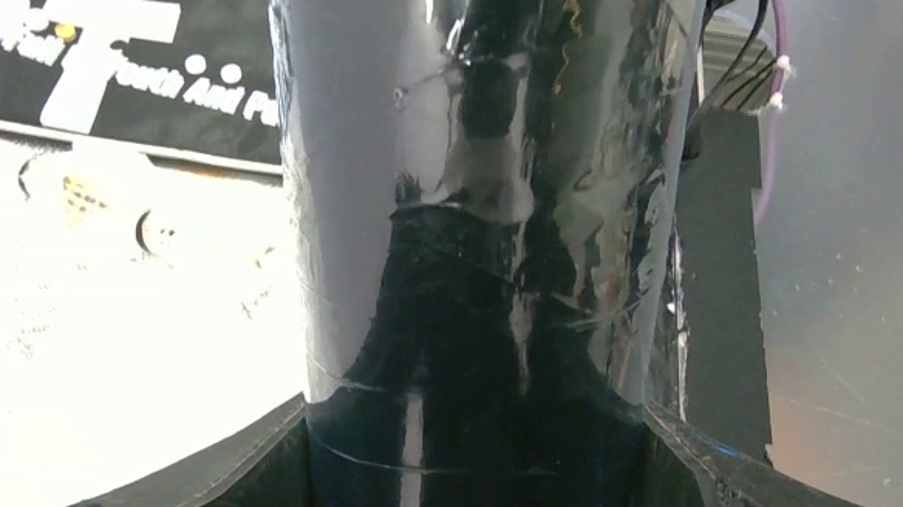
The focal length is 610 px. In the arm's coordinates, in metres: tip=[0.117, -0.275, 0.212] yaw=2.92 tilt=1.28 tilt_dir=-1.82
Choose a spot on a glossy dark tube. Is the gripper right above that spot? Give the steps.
Glossy dark tube: pixel (483, 102)
Going straight down, the gripper lands at: (477, 398)
Gap right in the picture ≈ -0.009 m
Gap up in the picture ≈ 0.011 m
Picture right, in the arm's axes = (cos(yaw), sin(yaw)) = (cos(2.92), sin(2.92)) = (-0.976, 0.220)
Picture up, in the arm's axes = (-sin(yaw), cos(yaw)) = (-0.220, -0.976)
Move = gap right * picture right + gap up * picture up = -0.009 * (-0.976, 0.220) + 0.011 * (-0.220, -0.976) = (0.006, -0.013) m
Goal = tip + move = (0.117, -0.275) + (0.006, -0.013) = (0.123, -0.288) m
Distance to move = sqrt(0.006^2 + (-0.013)^2) = 0.014 m
Lined up (within 0.02 m)? 0.014 < 0.02, so yes
